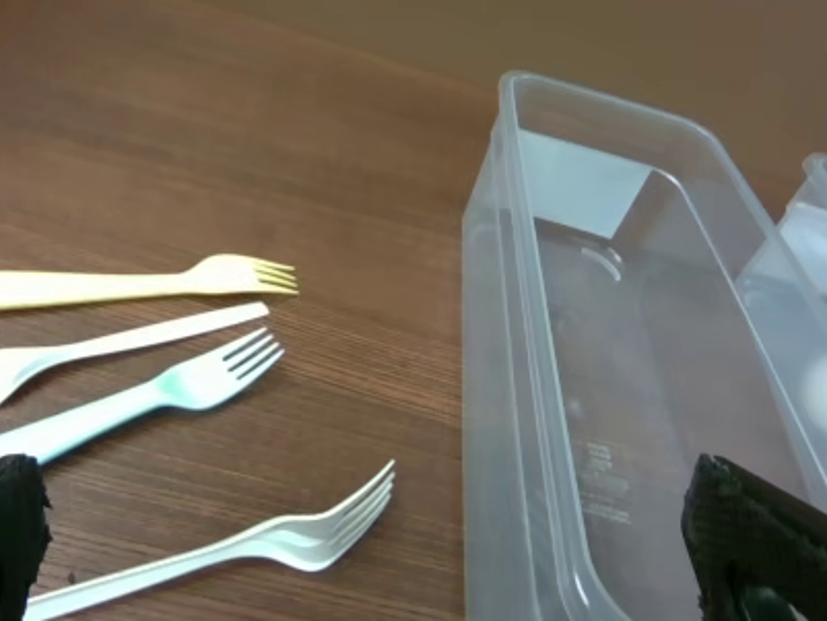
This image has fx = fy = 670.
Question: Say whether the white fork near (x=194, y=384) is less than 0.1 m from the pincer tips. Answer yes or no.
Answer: no

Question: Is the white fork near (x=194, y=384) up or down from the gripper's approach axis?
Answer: down

